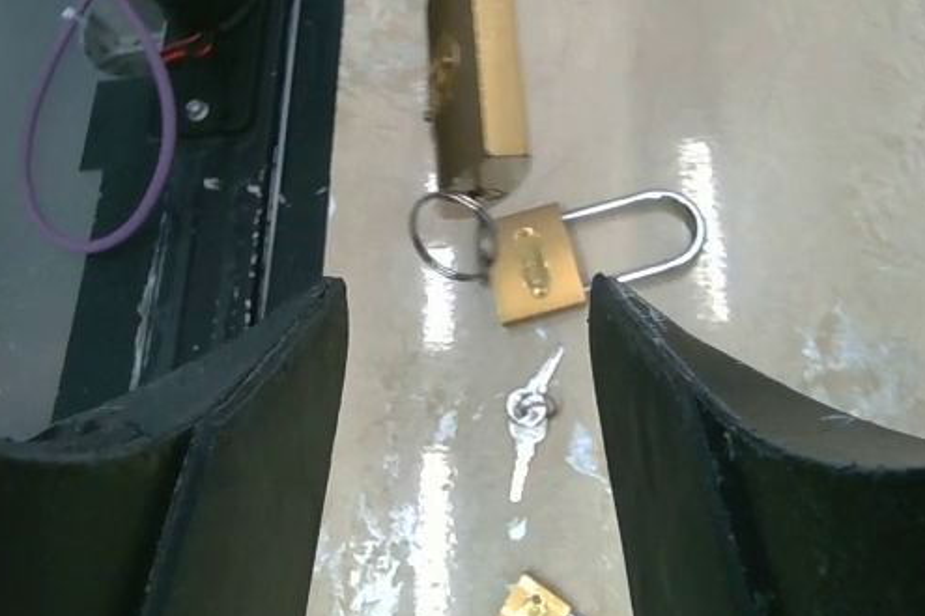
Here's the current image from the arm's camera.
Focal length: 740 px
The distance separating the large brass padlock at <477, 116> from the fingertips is 3.5 centimeters.
